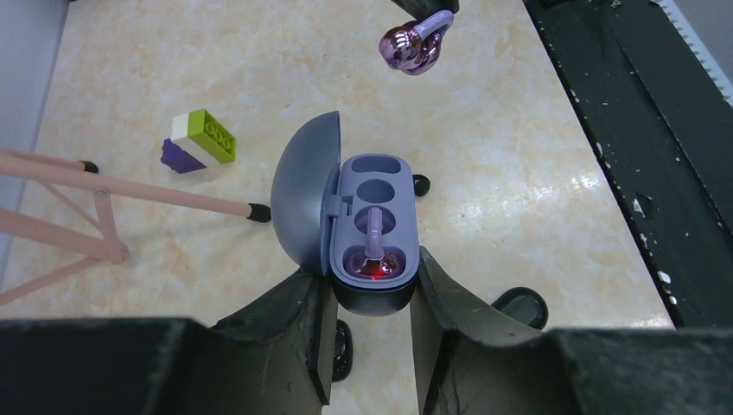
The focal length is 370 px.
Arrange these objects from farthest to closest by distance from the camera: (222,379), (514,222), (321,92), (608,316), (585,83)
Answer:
(321,92) → (585,83) → (514,222) → (608,316) → (222,379)

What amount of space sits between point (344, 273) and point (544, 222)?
0.946 ft

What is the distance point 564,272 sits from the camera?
322 mm

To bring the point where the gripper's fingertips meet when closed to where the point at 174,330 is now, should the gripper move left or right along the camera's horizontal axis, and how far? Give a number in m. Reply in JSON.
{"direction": "left", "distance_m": 0.018}

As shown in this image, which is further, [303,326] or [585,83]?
[585,83]

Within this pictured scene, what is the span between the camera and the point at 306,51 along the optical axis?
1.607 ft

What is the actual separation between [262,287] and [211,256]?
7.6 cm

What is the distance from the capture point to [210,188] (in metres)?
0.445

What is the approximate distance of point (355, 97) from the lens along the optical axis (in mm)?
443

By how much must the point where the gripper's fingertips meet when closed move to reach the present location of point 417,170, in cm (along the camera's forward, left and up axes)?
(24.1, -4.7, 5.8)

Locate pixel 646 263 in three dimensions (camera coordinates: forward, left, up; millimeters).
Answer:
(311, -231, -47)

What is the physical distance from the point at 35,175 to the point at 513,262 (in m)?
0.379

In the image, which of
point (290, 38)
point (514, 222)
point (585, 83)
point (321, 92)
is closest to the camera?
point (514, 222)

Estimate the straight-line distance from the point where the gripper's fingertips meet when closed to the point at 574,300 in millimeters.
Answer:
243

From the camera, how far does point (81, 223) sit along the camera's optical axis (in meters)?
0.474

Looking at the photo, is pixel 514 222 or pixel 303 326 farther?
pixel 514 222

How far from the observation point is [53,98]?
1.911ft

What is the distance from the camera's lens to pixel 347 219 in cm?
11.8

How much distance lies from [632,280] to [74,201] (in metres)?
0.644

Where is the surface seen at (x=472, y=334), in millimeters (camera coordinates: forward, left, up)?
(67, -18, -23)

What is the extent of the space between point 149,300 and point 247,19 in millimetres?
404

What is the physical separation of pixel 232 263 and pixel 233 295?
0.035 metres

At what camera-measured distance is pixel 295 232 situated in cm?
10.3

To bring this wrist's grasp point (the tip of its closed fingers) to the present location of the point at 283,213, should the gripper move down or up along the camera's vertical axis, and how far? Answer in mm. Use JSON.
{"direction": "up", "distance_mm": 17}

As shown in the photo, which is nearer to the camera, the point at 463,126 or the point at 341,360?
the point at 341,360

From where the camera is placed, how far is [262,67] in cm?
49.8

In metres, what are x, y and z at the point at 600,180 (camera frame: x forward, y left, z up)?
(0.343, -0.211, 0.025)
